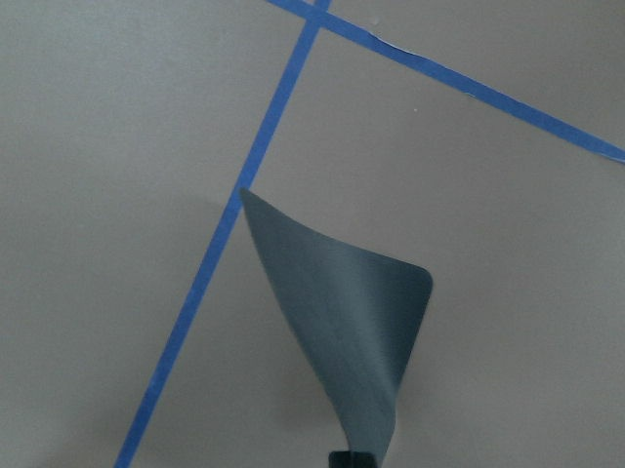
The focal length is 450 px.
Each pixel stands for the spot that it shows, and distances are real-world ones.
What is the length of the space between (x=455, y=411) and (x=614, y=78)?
0.241 meters

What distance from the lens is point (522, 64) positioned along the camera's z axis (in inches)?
11.41

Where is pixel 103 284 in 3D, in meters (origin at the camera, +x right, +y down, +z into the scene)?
(-0.142, 0.035, 0.305)

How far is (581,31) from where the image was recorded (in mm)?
288

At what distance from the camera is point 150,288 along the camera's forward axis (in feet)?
0.998

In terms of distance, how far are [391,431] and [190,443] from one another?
0.446 feet

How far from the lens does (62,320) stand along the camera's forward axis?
0.308m

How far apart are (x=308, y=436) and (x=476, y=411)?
114 mm

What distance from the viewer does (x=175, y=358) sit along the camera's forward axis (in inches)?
12.06

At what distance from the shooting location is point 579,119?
11.43 inches

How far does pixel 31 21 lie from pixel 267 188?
0.193m

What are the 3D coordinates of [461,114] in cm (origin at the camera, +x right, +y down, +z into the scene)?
(9.6, -7.7, 29.2)

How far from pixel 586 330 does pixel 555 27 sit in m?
0.198

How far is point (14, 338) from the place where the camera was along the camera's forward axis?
12.18 inches

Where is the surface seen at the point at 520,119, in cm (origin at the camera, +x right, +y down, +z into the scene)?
(13.4, -7.3, 29.1)

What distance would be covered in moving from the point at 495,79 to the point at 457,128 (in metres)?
0.039

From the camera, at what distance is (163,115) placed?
298 millimetres

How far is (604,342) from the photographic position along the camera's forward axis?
295 mm
